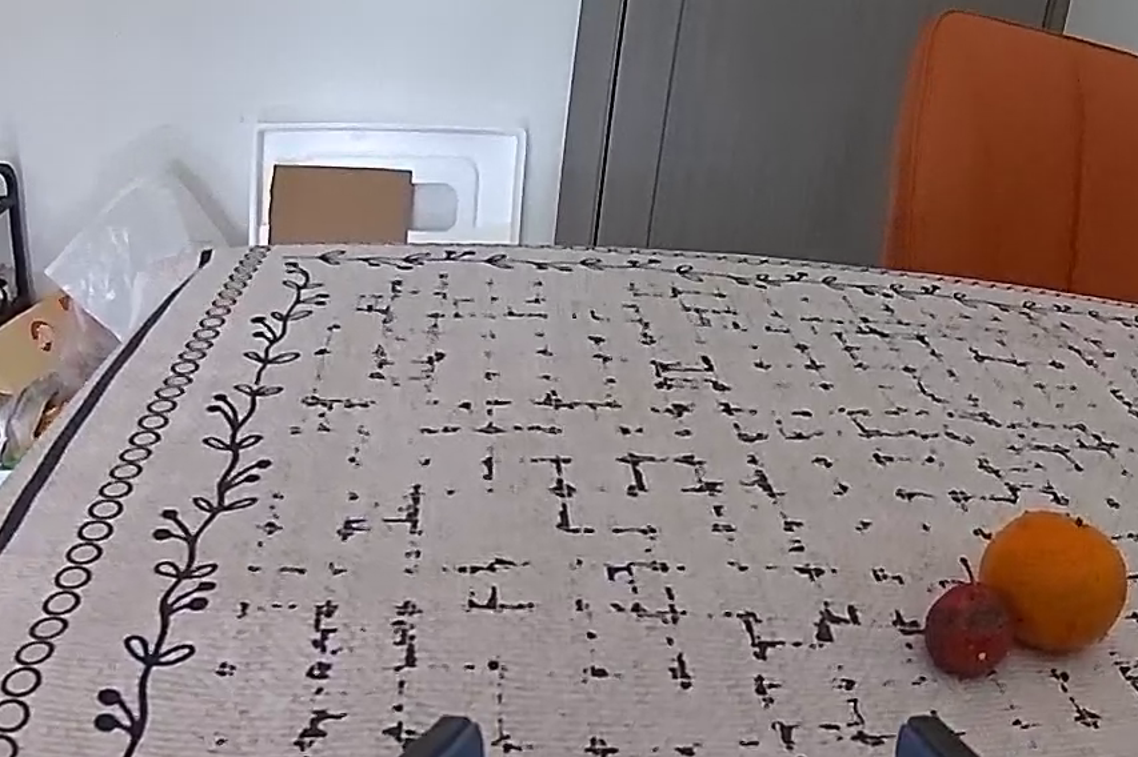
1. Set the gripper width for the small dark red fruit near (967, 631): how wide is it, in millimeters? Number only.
24
